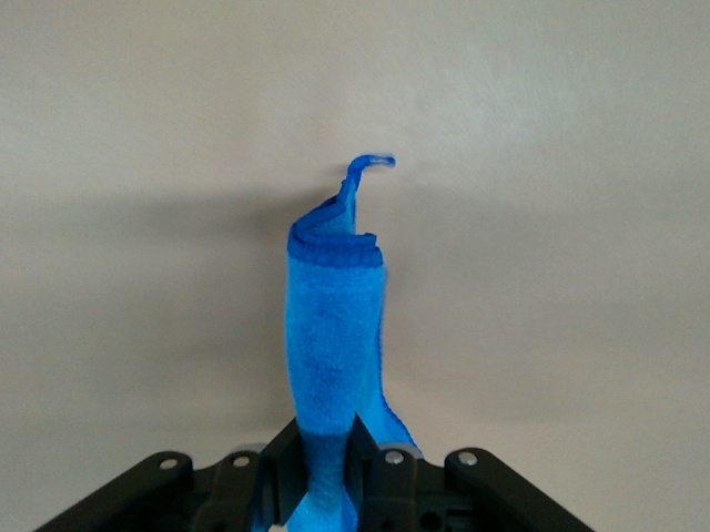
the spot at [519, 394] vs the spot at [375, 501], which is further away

The spot at [519, 394].

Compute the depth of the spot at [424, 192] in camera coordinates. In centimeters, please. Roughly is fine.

28 cm.

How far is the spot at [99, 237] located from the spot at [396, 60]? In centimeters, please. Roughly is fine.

23 cm.

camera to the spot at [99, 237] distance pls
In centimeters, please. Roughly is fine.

29 cm.

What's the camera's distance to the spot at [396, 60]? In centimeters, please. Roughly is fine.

26 cm.

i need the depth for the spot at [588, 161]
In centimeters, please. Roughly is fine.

27 cm.

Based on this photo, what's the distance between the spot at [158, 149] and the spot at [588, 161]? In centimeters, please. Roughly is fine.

27 cm.

